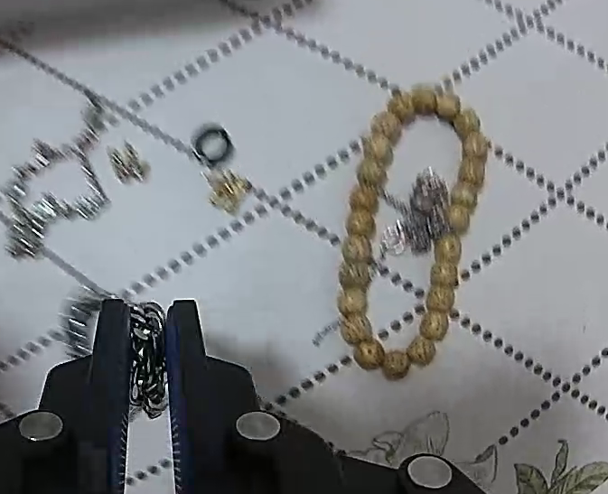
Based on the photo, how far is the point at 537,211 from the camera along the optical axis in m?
0.203

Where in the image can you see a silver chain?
[148, 358]

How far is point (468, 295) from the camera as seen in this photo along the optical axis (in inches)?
7.81

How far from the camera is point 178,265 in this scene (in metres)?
0.197

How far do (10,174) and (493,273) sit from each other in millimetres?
192

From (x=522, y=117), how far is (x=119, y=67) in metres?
0.165

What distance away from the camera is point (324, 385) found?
0.193 metres

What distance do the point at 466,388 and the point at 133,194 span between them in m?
0.143

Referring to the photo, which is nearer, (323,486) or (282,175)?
(323,486)

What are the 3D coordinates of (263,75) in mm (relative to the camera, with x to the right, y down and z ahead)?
(-14, -66, 208)

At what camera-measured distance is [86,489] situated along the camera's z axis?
0.067 m

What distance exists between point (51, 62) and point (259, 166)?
0.328 feet

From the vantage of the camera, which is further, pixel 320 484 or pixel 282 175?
pixel 282 175

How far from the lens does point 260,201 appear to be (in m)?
0.200

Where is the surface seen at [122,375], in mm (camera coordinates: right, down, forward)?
(-31, 23, 93)

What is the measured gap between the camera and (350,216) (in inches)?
7.90

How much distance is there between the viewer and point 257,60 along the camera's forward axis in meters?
0.208

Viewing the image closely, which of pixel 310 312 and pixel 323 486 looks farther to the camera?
pixel 310 312
